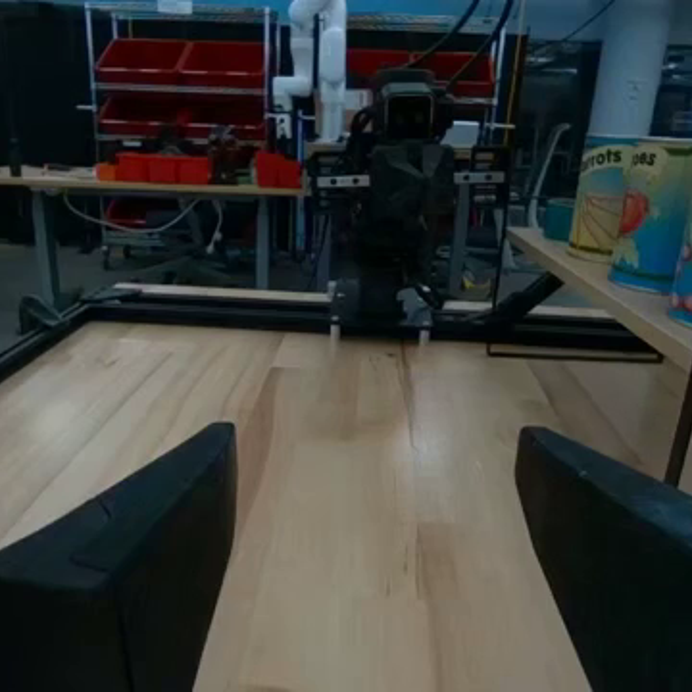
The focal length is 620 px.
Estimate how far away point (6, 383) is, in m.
0.623
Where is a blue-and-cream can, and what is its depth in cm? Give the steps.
Position in the image: (662, 156)
Endpoints: (640, 289), (667, 138)
Span in pixels = sqrt((667 - 640)**2 + (289 - 138)**2) = 153 px
True span ~ 10.3 cm
Distance from the camera = focal length * true span / span in pixels = 620 * 10.3 / 153 = 41.7 cm
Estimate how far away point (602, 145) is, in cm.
53.1
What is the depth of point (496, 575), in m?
0.382
